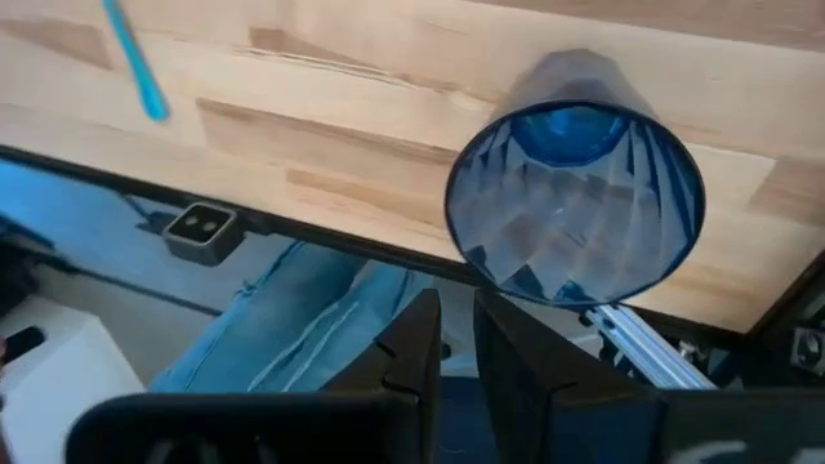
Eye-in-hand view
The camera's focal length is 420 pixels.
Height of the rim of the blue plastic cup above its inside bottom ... 107 millimetres
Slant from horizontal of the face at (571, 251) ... 86 degrees
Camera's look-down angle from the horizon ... 48 degrees
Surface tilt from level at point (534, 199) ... 88 degrees
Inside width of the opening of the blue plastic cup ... 78 millimetres
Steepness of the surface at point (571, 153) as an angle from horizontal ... 13 degrees
